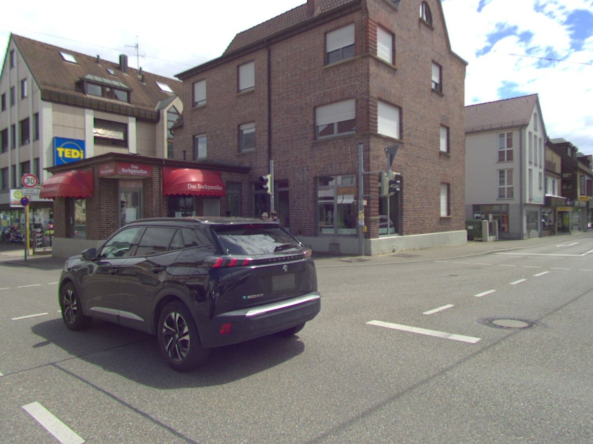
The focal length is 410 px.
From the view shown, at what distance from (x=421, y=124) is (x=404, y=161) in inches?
104

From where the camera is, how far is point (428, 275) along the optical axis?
10636 mm

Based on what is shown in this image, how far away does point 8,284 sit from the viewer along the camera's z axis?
433 inches

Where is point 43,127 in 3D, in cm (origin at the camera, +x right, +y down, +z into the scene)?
(-1691, -613, 2704)

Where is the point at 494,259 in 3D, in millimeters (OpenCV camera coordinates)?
(7225, 1331, 15153)

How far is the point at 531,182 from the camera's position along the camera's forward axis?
30.6 metres

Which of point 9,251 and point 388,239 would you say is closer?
point 388,239

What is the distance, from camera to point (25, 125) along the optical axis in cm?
3088

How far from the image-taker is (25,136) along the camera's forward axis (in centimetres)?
3099

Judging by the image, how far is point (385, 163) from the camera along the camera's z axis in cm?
1658

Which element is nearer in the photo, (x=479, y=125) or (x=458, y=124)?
(x=458, y=124)

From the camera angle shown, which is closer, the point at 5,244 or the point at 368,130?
the point at 368,130

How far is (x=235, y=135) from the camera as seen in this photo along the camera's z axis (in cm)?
2072

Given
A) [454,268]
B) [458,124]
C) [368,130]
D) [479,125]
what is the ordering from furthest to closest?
[479,125] > [458,124] > [368,130] > [454,268]

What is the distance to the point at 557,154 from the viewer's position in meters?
41.8

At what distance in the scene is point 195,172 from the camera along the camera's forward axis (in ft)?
56.8

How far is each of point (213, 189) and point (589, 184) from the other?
158ft

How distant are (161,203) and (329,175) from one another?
6978 mm

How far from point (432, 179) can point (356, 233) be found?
6.42 metres

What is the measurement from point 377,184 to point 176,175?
8.12 metres

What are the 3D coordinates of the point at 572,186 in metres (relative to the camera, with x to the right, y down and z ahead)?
(27.35, -3.45, 41.03)

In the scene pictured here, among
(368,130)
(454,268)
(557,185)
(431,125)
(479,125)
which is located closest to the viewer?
(454,268)

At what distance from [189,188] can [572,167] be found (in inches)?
1585
